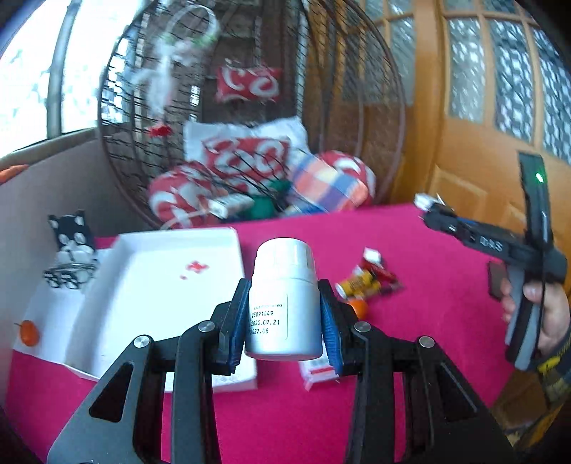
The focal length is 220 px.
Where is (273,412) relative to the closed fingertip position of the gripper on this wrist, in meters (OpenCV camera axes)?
(-0.010, 0.159, 0.050)

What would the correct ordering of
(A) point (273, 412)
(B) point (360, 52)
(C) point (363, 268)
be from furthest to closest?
(B) point (360, 52) > (C) point (363, 268) > (A) point (273, 412)

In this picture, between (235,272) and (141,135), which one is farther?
(141,135)

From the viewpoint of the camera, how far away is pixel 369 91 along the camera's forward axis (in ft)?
2.35

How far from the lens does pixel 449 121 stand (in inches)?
21.36

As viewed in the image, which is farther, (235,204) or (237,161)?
(237,161)

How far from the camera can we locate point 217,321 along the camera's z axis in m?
0.08

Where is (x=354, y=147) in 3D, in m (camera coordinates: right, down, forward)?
(0.301, -0.361, 0.841)

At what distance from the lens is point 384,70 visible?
59.4cm

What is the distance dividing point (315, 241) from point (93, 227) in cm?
70.9

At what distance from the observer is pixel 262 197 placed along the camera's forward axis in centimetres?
67.2

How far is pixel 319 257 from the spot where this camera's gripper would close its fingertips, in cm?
31.2

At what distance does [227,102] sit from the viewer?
0.91 m

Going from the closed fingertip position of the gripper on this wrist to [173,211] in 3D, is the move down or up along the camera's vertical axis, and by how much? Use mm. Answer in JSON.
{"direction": "up", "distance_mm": 89}

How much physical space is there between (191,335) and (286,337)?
0.04 m

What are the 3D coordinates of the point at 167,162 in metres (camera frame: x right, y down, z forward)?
(-0.450, -0.279, 0.747)

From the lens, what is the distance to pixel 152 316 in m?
0.27

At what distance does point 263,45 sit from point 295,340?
3.859 feet

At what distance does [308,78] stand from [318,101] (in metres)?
0.17

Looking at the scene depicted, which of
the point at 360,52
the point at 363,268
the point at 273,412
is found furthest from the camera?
the point at 360,52

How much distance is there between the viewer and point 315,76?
90.8 cm

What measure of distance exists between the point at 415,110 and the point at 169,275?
3.119 ft

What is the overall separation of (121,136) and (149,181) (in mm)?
182

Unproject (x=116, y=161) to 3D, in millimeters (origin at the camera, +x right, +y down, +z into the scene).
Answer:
(-429, -186, 427)

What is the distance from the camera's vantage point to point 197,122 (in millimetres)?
865

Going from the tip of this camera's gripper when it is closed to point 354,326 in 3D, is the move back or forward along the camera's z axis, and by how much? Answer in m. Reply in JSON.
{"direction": "back", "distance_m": 0.053}

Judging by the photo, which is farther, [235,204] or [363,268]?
[235,204]
